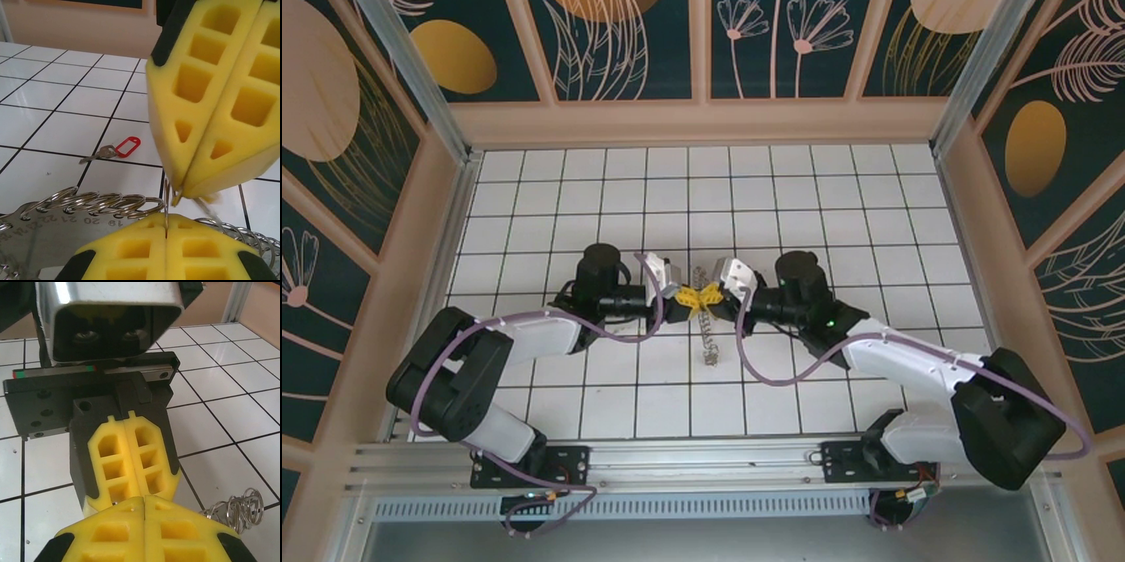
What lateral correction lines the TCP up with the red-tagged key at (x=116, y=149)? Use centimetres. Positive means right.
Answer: -6.9
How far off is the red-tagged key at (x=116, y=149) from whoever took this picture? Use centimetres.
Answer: 33.1
